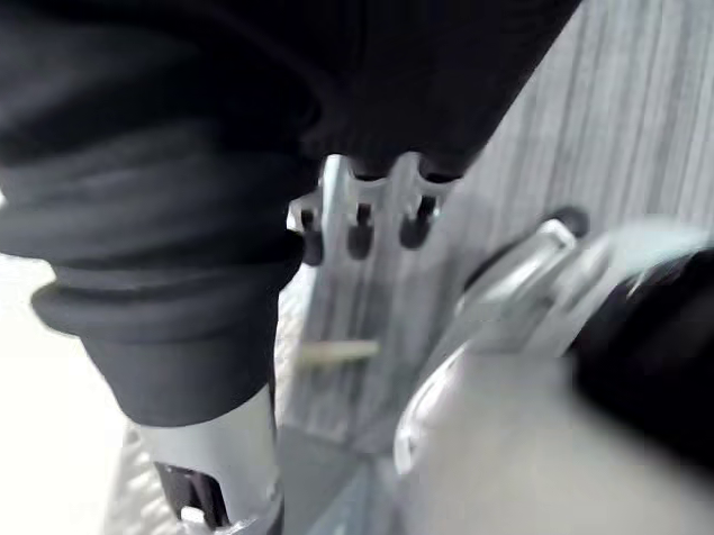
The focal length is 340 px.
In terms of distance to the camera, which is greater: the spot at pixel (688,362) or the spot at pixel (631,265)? The spot at pixel (631,265)
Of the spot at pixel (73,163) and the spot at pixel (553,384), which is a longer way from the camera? The spot at pixel (553,384)
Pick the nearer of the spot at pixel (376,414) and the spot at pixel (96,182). The spot at pixel (96,182)
